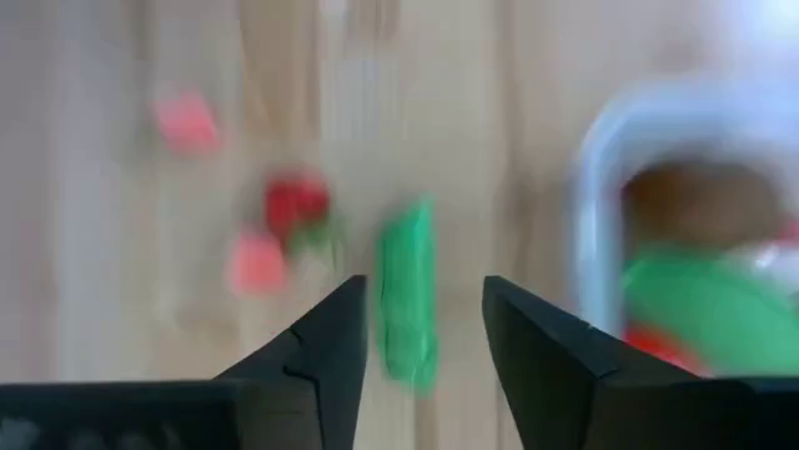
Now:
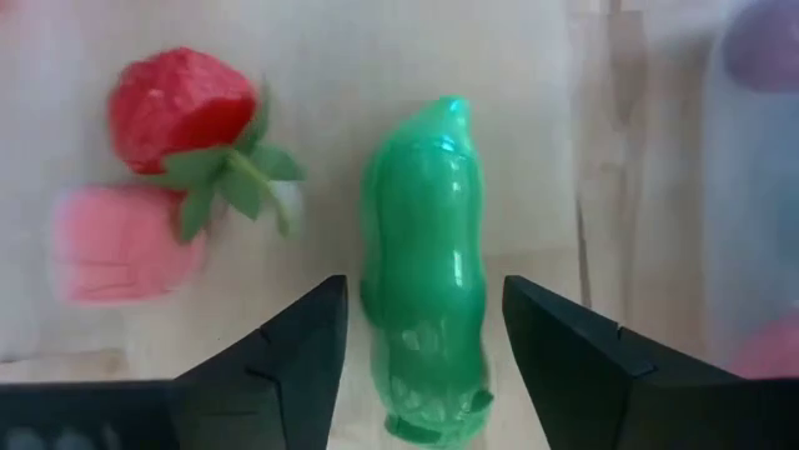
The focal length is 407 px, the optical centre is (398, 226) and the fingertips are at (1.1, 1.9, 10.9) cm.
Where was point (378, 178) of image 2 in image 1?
[384, 242]
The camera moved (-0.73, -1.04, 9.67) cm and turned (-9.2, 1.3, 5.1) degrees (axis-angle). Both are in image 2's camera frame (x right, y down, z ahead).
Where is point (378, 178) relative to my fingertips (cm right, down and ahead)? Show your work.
Match in image 1: (384, 242)
Lens distortion: small
With the camera's turn undone = (384, 242) rotated by (9.2, -1.3, -5.1) degrees = (373, 178)
Parallax in x = 373 - 378 = -5 px, too small to triangulate
Estimated depth ~ 9.0 cm
Right of the camera = (x - centre x) * depth / focal length = (378 - 398) * 9.0 / 407 = -0.4 cm
Down from the camera = (y - centre y) * depth / focal length = (178 - 226) * 9.0 / 407 = -1.1 cm
Offset = (right, down, depth) - fingertips = (-0.4, -1.1, 9.0) - (1.1, 1.9, 10.9) = (-1.5, -3.0, -1.9) cm
Between the fingers? no
